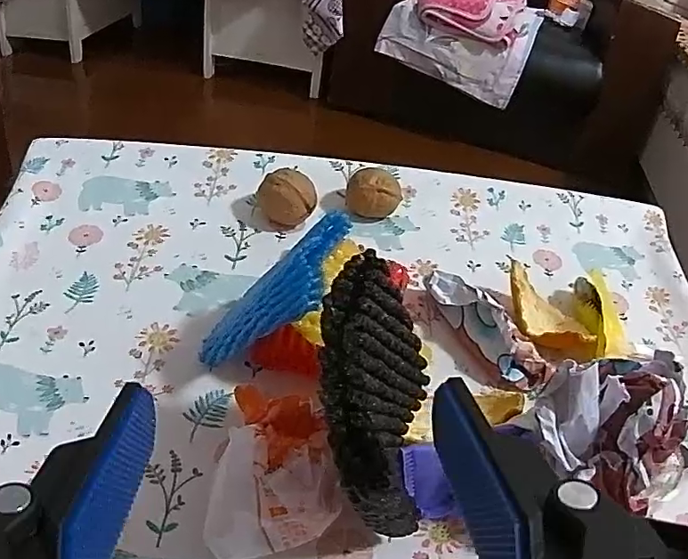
distance camera to the spot at pixel column 153, row 467 (mm): 221
viewer distance to the spot at pixel column 522, row 15 (mm): 1297
floral tablecloth pixel: column 53, row 324
